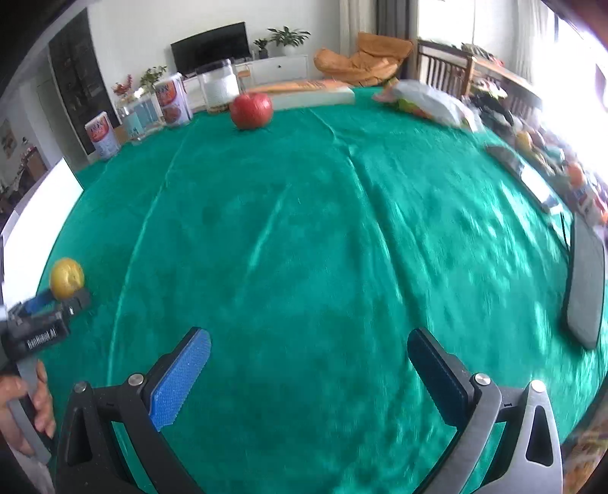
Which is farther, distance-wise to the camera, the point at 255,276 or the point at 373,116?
the point at 373,116

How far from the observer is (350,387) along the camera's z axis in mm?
120

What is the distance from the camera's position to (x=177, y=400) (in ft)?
0.226

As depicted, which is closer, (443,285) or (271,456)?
(271,456)

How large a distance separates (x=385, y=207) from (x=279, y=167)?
0.121m

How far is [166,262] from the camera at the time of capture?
179mm

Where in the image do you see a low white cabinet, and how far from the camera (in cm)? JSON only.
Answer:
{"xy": [281, 68], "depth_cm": 186.0}

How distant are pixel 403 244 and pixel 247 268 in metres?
0.121

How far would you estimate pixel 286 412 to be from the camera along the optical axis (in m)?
0.114

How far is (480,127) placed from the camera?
28.9 centimetres

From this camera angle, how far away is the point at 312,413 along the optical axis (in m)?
0.112

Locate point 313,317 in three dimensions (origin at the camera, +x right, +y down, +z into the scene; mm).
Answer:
(4, 35, 146)

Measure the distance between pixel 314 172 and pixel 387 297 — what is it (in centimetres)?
14.9

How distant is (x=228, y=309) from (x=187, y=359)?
0.229ft

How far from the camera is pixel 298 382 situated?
0.123m

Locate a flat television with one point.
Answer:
(209, 48)

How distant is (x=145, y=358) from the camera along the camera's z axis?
132 mm

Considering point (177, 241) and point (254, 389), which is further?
point (177, 241)

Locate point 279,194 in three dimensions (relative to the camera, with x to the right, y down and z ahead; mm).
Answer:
(-26, -64, 214)
